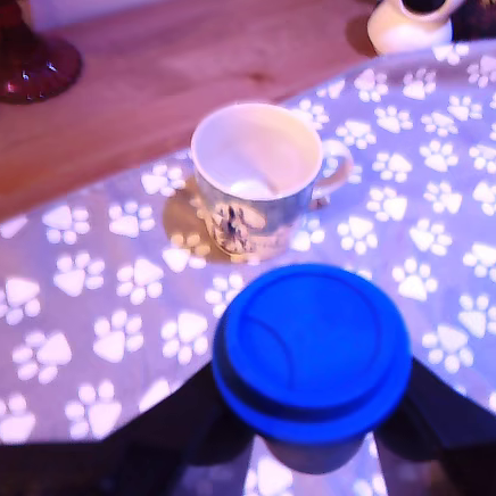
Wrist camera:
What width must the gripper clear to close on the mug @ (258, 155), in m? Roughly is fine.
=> 0.09 m
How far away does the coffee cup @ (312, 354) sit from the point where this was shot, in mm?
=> 87 mm
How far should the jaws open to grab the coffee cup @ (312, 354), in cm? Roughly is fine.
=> 3 cm
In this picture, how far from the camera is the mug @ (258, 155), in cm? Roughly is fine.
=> 37 cm
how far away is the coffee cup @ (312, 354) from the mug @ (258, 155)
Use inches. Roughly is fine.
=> 12 in
